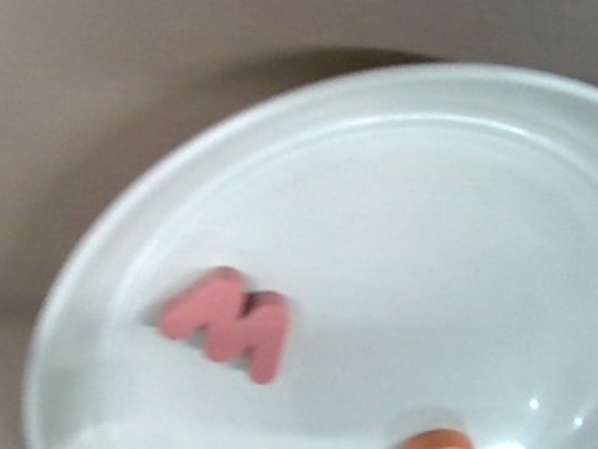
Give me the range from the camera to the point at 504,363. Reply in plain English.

Around 229 millimetres.

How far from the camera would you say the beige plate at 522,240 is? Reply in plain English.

It's roughly 210 millimetres from the lens.

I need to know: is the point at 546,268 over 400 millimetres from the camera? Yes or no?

no

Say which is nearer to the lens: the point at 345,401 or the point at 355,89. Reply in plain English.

The point at 355,89 is closer.

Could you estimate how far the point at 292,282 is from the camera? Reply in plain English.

The depth is 209 millimetres.

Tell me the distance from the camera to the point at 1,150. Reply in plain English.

Somewhere near 191 millimetres.

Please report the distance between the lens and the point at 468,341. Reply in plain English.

Looks like 224 millimetres.

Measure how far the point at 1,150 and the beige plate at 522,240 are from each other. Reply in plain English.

approx 136 millimetres

